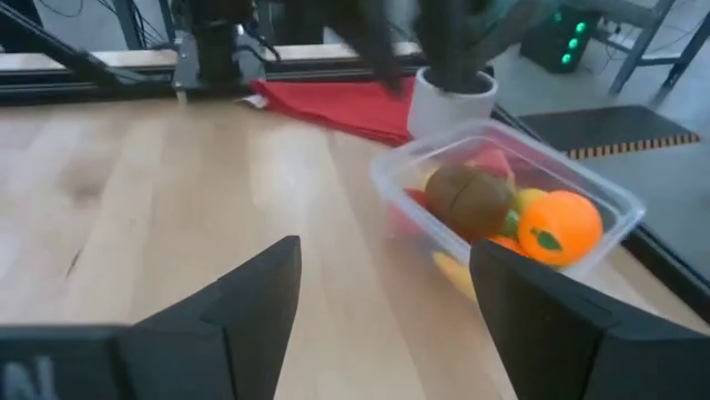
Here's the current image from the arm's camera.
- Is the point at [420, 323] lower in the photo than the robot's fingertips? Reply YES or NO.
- YES.
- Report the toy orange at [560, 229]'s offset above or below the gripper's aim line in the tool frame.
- Down: 2.2 in.
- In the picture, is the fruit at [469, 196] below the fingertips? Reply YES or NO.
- NO.
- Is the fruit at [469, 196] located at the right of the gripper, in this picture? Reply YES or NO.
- YES.
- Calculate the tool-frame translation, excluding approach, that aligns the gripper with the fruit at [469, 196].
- Right: 3.0 in; down: 1.6 in.
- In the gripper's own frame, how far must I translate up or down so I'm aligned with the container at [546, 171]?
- Down: 1.7 in.
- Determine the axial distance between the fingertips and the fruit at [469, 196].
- 6.2 in.
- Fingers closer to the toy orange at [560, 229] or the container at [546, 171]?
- The toy orange.
